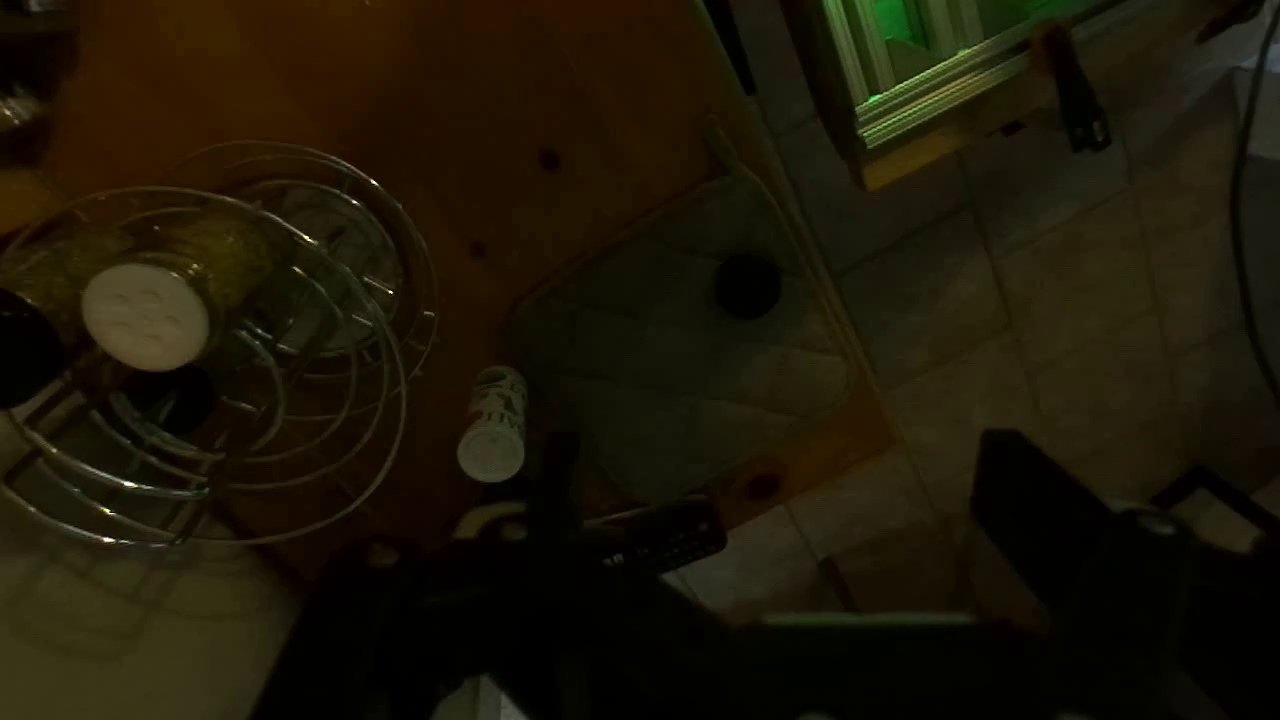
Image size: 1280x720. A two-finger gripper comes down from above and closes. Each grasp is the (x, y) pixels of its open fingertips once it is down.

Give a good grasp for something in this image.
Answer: [[446, 425], [540, 435]]

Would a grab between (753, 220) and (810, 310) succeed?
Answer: No

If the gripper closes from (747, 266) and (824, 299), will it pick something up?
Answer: No

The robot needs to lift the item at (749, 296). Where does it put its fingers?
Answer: [[700, 291], [799, 281]]

